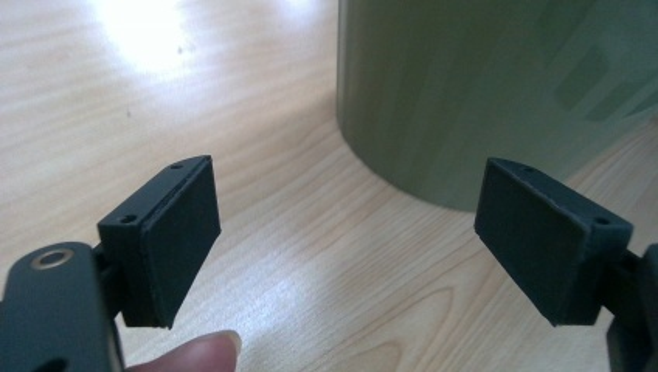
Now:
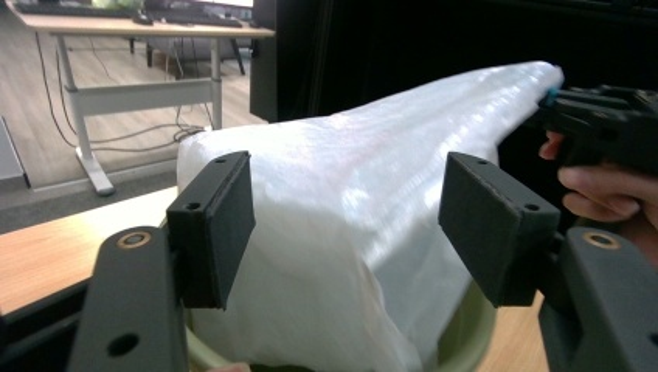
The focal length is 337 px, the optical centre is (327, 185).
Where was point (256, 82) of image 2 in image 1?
out of view
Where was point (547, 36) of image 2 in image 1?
out of view
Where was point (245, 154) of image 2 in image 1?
moved
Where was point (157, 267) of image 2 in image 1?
on the gripper
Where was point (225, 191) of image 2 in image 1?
on the gripper
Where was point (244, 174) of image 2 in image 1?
on the gripper
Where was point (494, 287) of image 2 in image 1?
on the gripper
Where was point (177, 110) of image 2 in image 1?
out of view
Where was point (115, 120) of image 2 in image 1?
out of view
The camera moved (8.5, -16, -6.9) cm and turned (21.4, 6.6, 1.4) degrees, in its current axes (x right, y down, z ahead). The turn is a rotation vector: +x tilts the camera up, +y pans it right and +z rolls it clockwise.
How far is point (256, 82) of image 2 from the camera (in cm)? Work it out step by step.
Same point in image 1: out of view, so can't triangulate
Depth by eye ≈ 216.9 cm
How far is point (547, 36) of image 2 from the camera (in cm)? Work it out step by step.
Same point in image 1: out of view, so can't triangulate
Depth by eye ≈ 99.7 cm
